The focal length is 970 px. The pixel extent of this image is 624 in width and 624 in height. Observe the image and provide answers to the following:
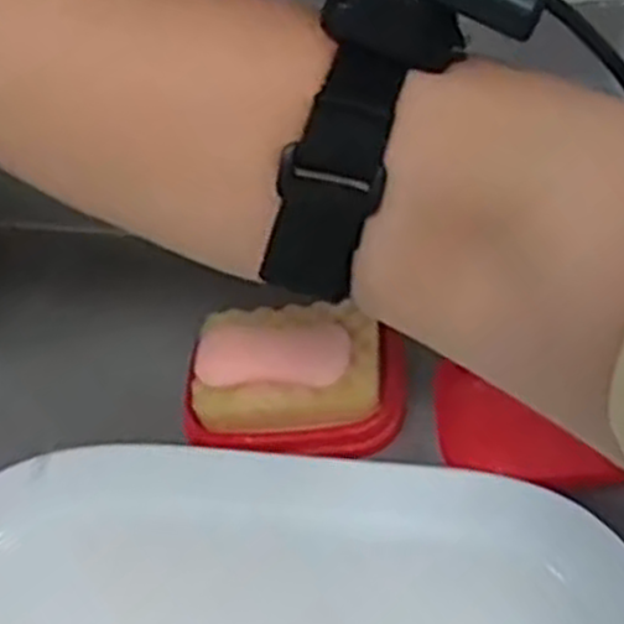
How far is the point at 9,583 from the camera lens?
0.57 metres

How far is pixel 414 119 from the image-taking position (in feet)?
0.81

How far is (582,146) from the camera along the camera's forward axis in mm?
240

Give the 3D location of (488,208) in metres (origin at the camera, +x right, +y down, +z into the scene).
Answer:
(0.046, -0.027, 0.245)

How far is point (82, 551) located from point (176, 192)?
361 millimetres

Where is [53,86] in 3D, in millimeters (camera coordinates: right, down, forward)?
(-65, -58, 252)

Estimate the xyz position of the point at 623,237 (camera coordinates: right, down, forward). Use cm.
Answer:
(7.9, -1.9, 23.8)

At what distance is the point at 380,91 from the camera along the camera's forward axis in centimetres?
24.8

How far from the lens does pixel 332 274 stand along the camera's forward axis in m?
0.27

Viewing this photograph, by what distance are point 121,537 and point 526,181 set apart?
39.7 cm

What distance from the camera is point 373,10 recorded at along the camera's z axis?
245 millimetres

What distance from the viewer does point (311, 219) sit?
0.26 meters

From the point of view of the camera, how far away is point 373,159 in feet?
0.81

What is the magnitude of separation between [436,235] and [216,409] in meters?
0.36

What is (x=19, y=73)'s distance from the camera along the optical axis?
0.25 metres

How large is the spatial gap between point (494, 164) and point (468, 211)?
14 millimetres
